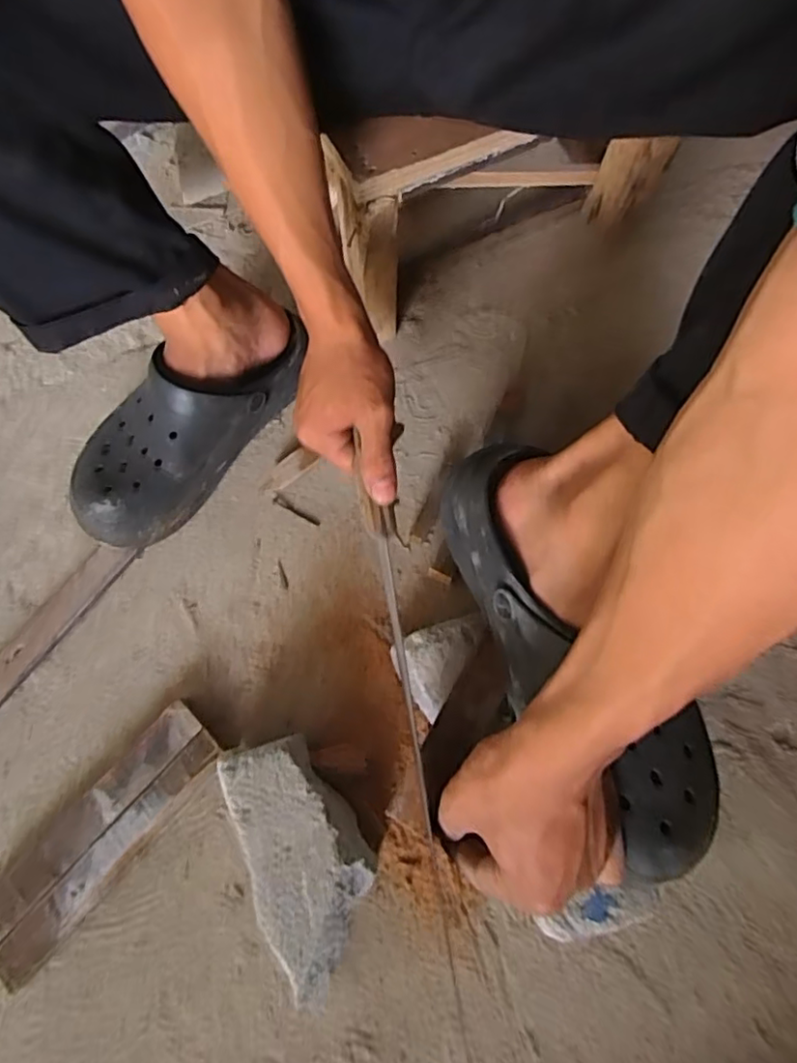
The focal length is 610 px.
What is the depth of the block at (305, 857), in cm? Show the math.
Endpoints: (250, 748), (319, 1006)
Physical span ~ 19.1 cm
Span in the image = sqrt((319 - 250)**2 + (1006 - 748)**2) = 267 px
Depth = focal length * physical span / span in the image = 610 * 19.1 / 267 = 43.6 cm
